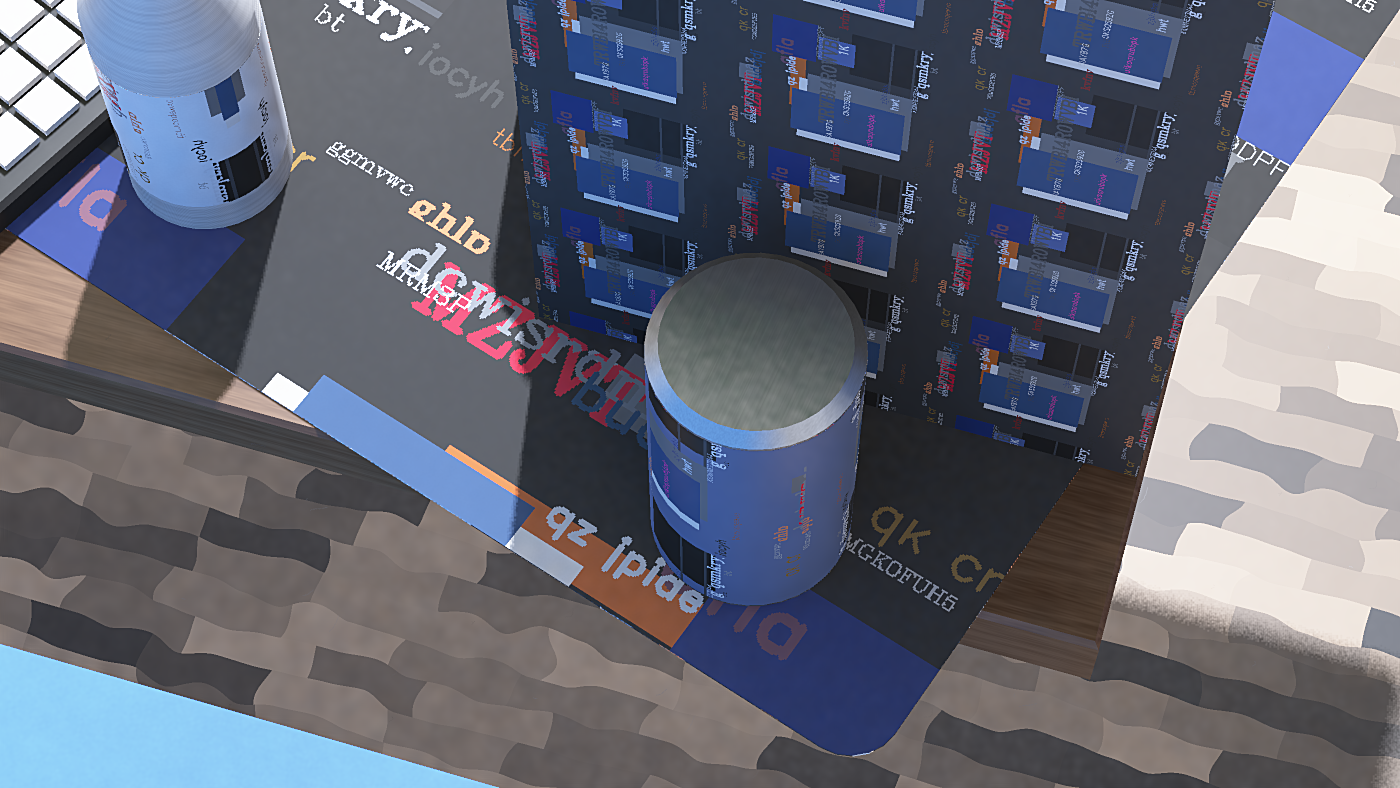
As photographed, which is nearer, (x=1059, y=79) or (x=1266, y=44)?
(x=1059, y=79)

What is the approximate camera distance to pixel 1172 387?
179.5 cm

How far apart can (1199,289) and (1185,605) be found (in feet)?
2.41

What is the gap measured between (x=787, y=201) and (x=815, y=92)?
63 mm

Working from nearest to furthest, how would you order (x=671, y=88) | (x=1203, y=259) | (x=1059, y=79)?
(x=1059, y=79) → (x=671, y=88) → (x=1203, y=259)

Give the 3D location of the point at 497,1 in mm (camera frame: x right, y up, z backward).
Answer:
(-73, 142, -1076)

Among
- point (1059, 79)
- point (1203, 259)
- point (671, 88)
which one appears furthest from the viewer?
point (1203, 259)

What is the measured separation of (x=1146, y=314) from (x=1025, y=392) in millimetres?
75

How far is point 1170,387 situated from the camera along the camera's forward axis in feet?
5.89

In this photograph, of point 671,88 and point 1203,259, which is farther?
point 1203,259

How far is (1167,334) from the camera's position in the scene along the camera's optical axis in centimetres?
90.1

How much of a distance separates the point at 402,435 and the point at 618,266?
0.10 m

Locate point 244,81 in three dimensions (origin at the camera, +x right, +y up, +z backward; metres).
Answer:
(-0.149, 0.102, -0.971)

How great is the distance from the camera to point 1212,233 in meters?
1.03

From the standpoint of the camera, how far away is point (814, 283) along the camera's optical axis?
881 mm

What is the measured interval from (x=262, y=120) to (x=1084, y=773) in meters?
0.83

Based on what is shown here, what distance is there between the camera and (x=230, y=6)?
3.111ft

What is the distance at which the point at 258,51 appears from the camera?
0.97 meters

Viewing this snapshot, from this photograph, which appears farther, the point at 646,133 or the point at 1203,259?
the point at 1203,259

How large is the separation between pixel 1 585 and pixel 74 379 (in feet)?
2.48

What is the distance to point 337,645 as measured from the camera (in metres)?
1.72

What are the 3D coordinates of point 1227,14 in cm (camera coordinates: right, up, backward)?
(13.4, 9.6, -75.5)

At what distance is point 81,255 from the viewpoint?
1.03m
